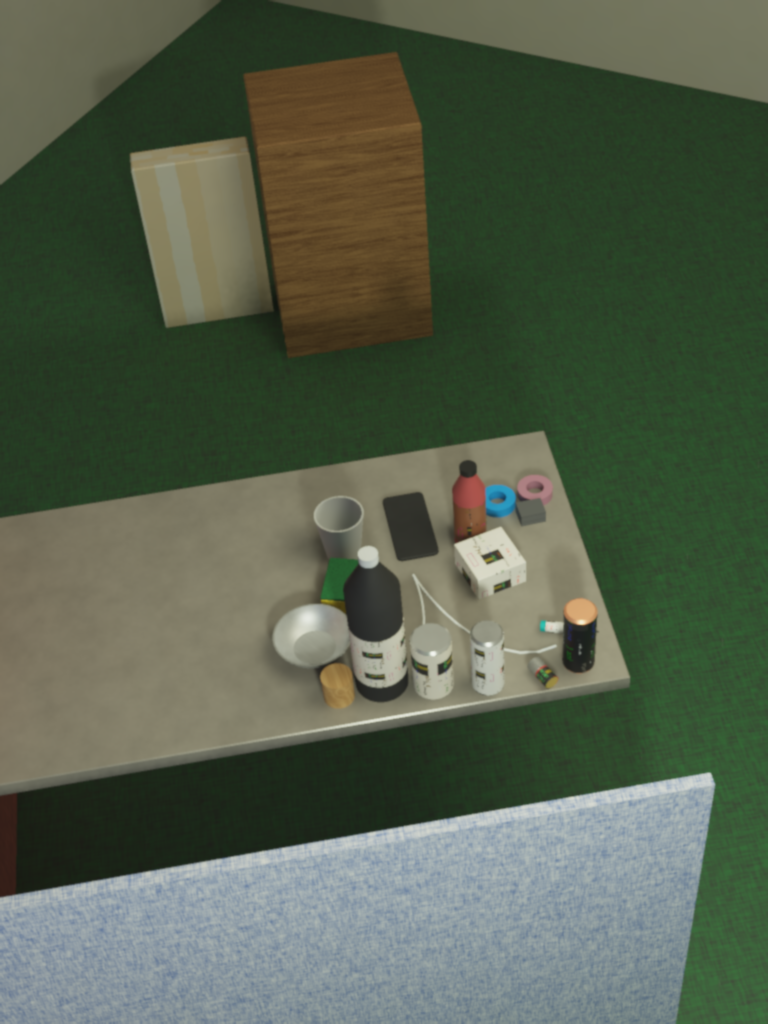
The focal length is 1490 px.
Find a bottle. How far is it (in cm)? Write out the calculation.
Pixel: (376, 629)
Opposite edges: (348, 626), (403, 621)
Span in the image = √((403 − 348)² + (626 − 621)²) = 55 px
Physical span ≈ 8.5 cm
Depth = focal length × physical span ÷ span in the image = 1490 × 8.5 ÷ 55 = 230.3 cm
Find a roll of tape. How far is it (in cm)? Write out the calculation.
Pixel: (537, 484)
Opposite edges: (517, 490), (552, 490)
Span in the image = 552 − 517 = 35 px
Physical span ≈ 6.3 cm
Depth = focal length × physical span ÷ span in the image = 1490 × 6.3 ÷ 35 = 268.2 cm
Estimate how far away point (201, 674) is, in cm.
247.8
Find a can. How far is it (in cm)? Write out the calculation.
Pixel: (432, 661)
Opposite edges: (412, 662), (452, 660)
Span in the image = √((452 − 412)² + (662 − 660)²) = 40 px
Physical span ≈ 6.3 cm
Depth = focal length × physical span ÷ span in the image = 1490 × 6.3 ÷ 40 = 234.7 cm
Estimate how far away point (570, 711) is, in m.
3.270
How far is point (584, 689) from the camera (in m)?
2.420
